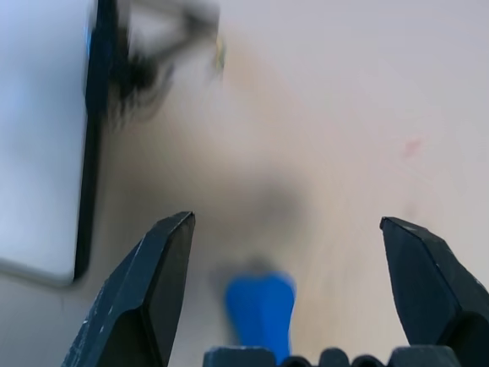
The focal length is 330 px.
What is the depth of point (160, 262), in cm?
8.6
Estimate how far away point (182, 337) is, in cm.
14.6
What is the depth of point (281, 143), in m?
0.15
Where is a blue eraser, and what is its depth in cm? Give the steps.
Position in the image: (259, 313)
Edge pixels: (228, 317), (290, 317)
Size in pixels = 290 - 228 = 62 px
Actual size ≈ 2.8 cm
Distance = focal length · actual size / size in pixels = 330 · 2.8 / 62 = 14.9 cm
